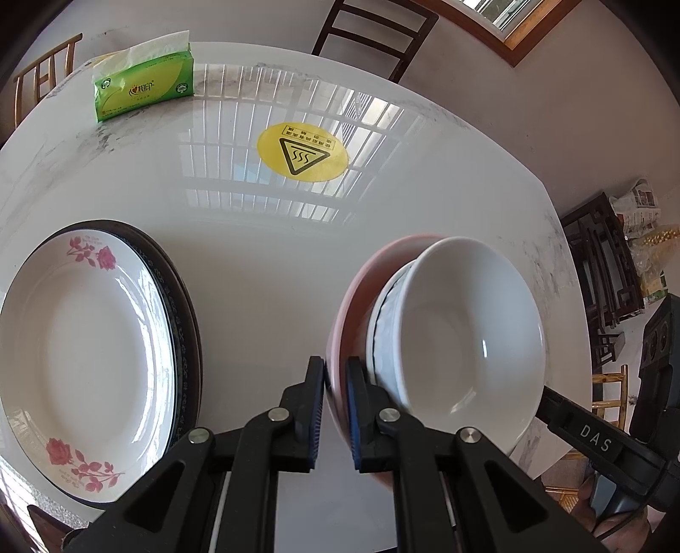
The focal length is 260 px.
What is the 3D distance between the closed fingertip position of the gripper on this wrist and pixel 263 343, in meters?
0.06

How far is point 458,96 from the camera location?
2.679 ft

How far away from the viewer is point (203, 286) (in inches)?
6.56

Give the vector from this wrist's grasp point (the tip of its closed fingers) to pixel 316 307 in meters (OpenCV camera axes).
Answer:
(-0.013, -0.025, 0.060)

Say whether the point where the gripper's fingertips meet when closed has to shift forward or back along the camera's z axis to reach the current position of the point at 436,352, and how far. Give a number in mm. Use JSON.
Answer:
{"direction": "forward", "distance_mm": 23}

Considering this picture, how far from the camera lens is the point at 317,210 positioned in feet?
0.72

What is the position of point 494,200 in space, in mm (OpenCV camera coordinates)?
(261, -154, 350)

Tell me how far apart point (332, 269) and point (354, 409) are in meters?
0.14

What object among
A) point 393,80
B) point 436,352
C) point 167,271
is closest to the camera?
point 167,271

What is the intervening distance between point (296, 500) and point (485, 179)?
503 mm

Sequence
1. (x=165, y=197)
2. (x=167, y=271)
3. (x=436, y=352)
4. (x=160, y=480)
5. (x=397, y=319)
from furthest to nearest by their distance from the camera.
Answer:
(x=165, y=197)
(x=436, y=352)
(x=167, y=271)
(x=397, y=319)
(x=160, y=480)

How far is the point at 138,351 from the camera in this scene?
0.409 feet

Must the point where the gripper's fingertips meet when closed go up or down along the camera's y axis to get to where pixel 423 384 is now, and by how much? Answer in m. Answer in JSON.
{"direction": "down", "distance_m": 0.021}

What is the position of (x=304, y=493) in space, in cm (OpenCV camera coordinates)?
(-2.2, 14.0, 14.3)

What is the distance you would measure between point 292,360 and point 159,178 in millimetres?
196

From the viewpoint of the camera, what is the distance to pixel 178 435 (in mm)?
102

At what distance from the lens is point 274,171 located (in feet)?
0.71

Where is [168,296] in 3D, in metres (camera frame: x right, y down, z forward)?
(-0.092, 0.001, 0.123)

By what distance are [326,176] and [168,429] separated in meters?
0.24

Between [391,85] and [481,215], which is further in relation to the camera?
[391,85]

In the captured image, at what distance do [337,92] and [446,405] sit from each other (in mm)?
412

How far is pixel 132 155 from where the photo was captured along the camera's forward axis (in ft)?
0.56

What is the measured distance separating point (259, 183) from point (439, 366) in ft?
0.67

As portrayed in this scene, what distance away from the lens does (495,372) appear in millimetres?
142

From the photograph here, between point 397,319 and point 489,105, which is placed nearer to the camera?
point 397,319

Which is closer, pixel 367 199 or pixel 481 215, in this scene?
pixel 367 199

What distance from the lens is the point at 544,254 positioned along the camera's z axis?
37.6 cm
